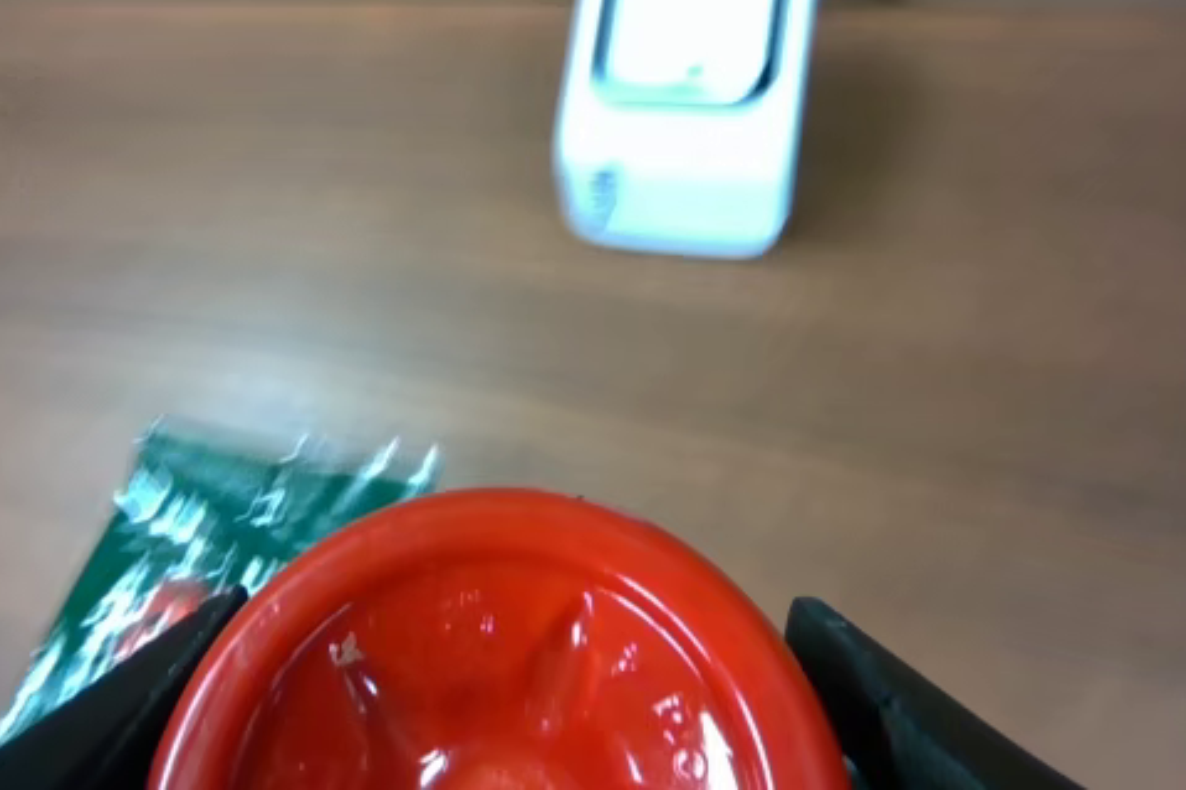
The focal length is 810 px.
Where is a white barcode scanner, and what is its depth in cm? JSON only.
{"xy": [677, 137], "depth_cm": 30.7}
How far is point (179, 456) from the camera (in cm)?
32.5
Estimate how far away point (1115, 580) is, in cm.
25.6
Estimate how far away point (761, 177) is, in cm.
30.3
